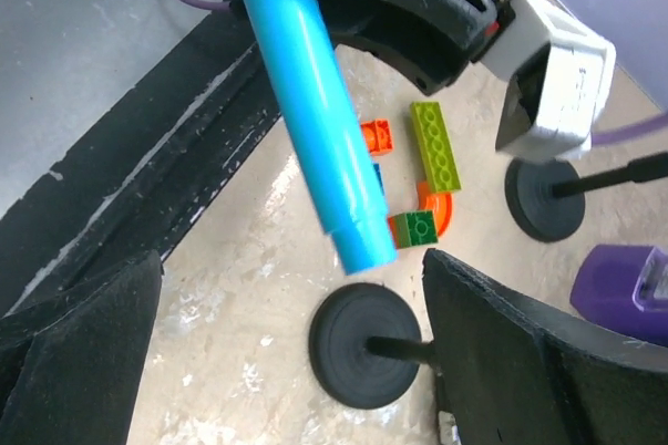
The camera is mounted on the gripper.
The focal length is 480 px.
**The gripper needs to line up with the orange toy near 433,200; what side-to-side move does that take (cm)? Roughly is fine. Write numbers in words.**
right fourteen centimetres

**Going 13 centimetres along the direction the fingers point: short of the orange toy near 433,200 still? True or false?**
true

